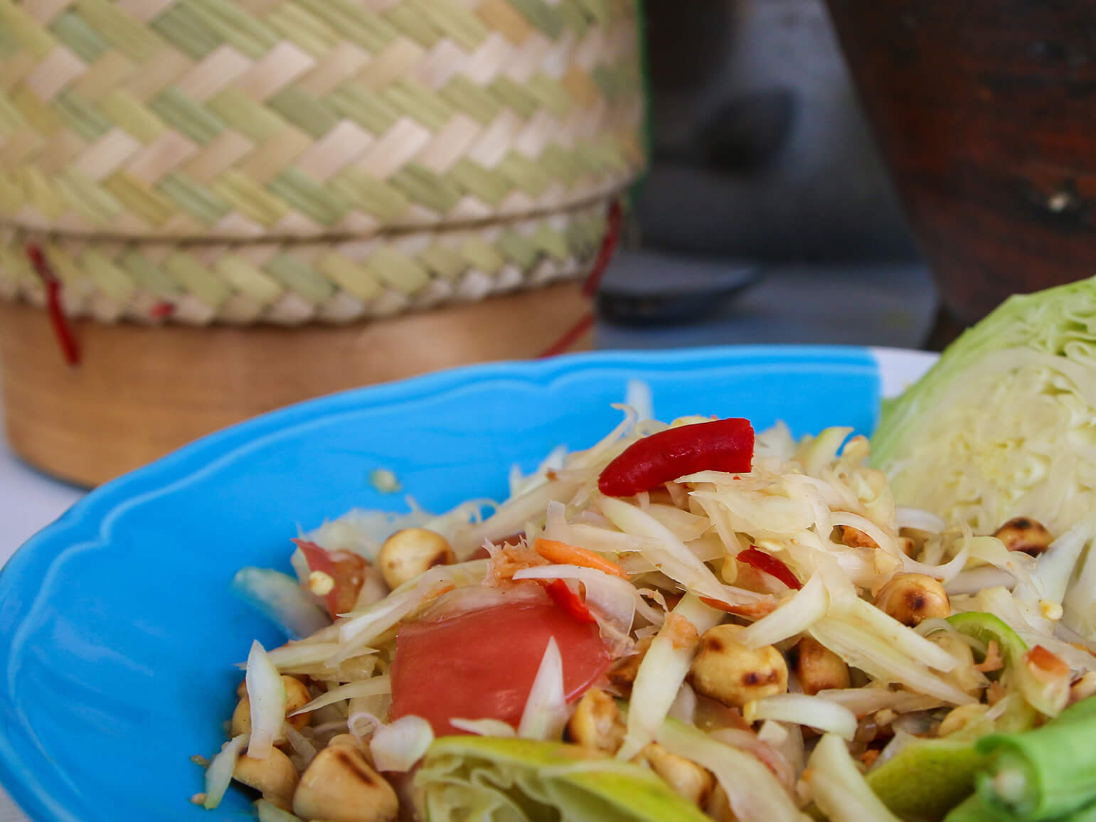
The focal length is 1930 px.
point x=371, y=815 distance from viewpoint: 0.265 metres
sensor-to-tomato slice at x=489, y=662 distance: 0.277 metres
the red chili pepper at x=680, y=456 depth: 0.314 metres
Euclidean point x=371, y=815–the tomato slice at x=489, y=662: 0.028 metres
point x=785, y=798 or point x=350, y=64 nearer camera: point x=785, y=798
